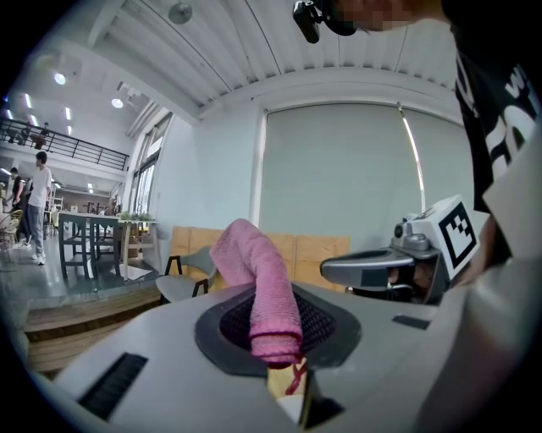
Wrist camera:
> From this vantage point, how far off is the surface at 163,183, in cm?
about 183.5 centimetres
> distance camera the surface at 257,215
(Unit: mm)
about 1307 millimetres
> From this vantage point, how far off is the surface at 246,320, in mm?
about 67 millimetres
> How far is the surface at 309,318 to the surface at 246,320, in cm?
about 4.0 centimetres
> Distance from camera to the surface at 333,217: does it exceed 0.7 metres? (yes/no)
yes
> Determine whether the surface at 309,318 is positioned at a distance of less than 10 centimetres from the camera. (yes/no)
yes
